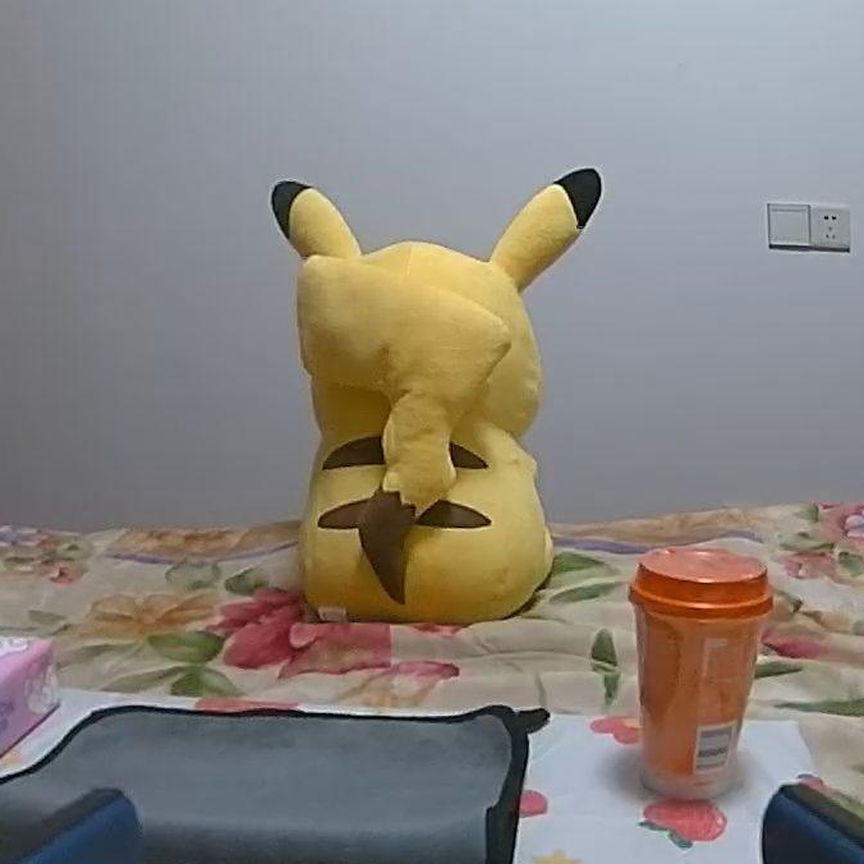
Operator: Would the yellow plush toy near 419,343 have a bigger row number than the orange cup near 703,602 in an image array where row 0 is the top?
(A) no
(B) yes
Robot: (A) no
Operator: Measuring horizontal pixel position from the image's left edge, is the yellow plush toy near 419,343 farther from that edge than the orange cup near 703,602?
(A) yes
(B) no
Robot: (B) no
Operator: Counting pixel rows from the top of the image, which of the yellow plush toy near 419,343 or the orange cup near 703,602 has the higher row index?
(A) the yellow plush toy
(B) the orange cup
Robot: (B) the orange cup
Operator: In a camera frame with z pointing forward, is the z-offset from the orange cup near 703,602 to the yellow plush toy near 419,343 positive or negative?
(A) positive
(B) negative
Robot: (A) positive
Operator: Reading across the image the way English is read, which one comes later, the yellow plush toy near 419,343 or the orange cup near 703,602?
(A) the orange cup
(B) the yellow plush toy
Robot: (A) the orange cup
